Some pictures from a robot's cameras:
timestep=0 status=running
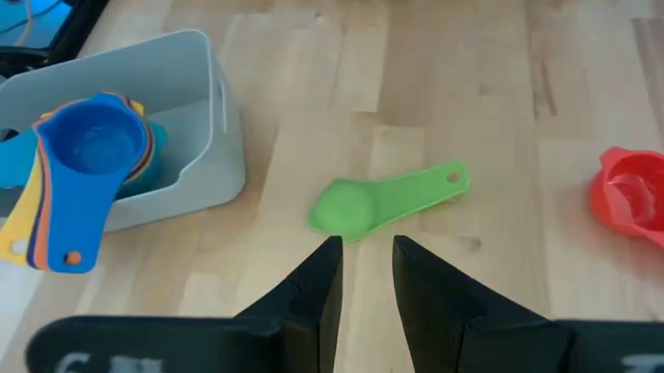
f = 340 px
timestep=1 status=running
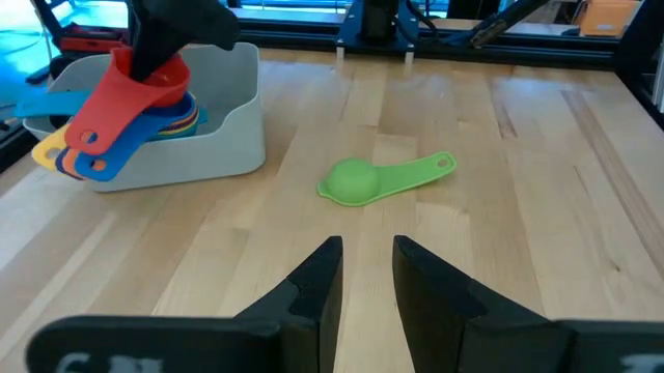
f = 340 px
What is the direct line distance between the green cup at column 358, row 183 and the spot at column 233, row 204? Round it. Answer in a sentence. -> From the green cup at column 358, row 183 to the spot at column 233, row 204 it is 0.12 m.
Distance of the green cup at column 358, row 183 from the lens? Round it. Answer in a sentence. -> The picture puts the green cup at column 358, row 183 at a depth of 0.31 m.
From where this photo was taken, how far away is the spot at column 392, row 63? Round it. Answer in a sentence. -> The range from the camera to the spot at column 392, row 63 is 0.51 m.
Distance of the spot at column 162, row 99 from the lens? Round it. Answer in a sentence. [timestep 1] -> The spot at column 162, row 99 lies at roughly 0.27 m from the camera.
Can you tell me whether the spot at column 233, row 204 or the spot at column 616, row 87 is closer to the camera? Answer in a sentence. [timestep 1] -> Between the spot at column 233, row 204 and the spot at column 616, row 87, the lens is nearest to the spot at column 233, row 204.
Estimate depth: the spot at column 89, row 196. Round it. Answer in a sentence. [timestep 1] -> By my estimate, the spot at column 89, row 196 is 0.33 m from the camera.
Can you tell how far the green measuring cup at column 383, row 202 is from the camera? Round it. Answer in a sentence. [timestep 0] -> In camera coordinates, the green measuring cup at column 383, row 202 has a depth of 0.28 m.
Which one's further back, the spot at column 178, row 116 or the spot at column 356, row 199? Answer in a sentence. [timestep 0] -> Of the spot at column 178, row 116 and the spot at column 356, row 199, the more remote from the camera is the spot at column 178, row 116.
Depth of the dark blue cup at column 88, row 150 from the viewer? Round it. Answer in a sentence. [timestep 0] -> The depth of the dark blue cup at column 88, row 150 is 0.27 m.
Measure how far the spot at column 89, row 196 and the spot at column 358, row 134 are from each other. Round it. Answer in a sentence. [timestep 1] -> The Euclidean distance from the spot at column 89, row 196 to the spot at column 358, row 134 measures 0.29 m.
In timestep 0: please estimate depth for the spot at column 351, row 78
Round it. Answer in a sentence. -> The camera depth at the spot at column 351, row 78 is 0.34 m.
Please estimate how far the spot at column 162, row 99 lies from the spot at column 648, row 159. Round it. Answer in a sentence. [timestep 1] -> Measured point to point, the spot at column 162, row 99 and the spot at column 648, row 159 are 0.48 m apart.
